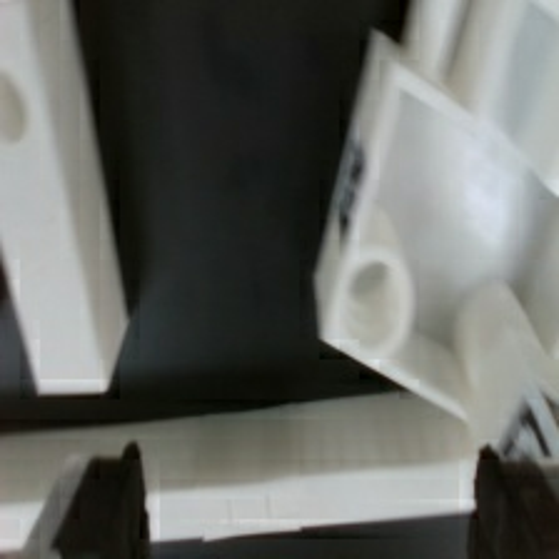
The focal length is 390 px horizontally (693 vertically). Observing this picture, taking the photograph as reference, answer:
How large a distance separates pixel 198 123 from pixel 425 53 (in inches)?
3.73

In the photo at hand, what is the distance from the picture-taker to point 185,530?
0.655ft

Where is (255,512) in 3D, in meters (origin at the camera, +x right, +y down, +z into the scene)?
(-0.014, 0.068, 0.199)

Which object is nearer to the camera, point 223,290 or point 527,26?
point 527,26

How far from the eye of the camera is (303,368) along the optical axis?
0.697 feet

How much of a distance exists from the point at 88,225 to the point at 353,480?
0.454 feet

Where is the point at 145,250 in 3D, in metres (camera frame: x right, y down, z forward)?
(-0.067, -0.006, 0.192)

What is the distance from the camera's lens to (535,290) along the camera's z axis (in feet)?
0.634

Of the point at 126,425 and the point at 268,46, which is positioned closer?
the point at 268,46

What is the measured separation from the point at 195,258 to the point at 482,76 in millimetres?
130

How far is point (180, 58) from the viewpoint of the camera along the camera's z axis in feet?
0.543

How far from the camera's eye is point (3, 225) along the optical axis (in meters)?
0.153

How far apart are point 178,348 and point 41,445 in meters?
0.086

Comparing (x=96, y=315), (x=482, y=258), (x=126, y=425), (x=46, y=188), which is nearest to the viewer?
(x=46, y=188)

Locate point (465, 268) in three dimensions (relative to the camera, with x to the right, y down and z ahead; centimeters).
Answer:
(8.8, -0.2, 19.2)

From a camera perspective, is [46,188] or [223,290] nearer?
[46,188]

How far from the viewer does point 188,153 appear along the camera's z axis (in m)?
0.178

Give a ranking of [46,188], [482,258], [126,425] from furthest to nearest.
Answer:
[126,425], [482,258], [46,188]

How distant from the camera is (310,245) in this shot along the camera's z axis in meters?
0.191

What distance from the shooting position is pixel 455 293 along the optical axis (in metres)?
0.196

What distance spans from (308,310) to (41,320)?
4.70 inches

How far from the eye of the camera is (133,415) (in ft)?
0.729

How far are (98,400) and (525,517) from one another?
209mm
